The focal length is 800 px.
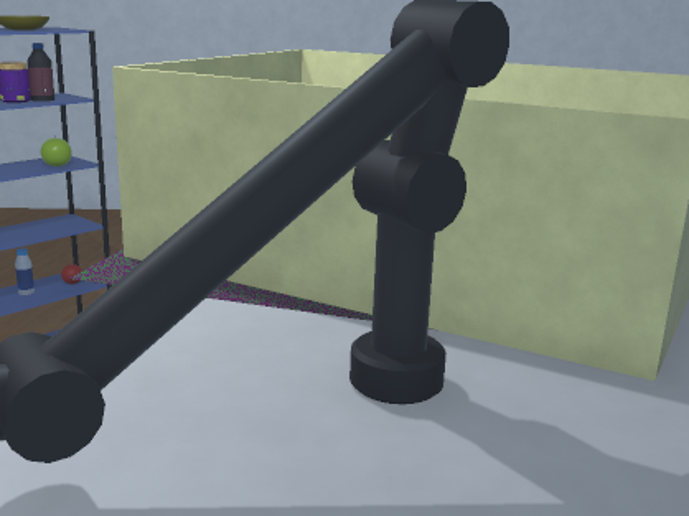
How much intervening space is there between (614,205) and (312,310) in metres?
0.307

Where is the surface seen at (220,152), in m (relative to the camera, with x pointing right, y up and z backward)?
(-0.131, 0.111, -0.843)

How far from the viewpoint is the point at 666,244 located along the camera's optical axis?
2.144ft

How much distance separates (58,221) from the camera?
2.365 metres

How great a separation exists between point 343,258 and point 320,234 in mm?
33

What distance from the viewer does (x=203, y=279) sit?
1.660 ft

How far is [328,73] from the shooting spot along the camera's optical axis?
1199mm

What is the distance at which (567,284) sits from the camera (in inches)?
27.60

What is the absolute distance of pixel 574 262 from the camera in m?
0.693

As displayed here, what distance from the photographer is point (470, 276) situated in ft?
2.437

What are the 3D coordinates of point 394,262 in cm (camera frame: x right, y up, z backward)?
(3.8, -0.4, -61.0)

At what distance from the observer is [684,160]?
2.070 ft

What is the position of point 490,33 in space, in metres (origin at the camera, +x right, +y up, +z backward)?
(0.103, 0.159, -0.575)

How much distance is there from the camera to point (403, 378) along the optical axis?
0.620m

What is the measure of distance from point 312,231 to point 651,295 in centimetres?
32.6

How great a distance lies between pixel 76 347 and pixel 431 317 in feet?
1.263
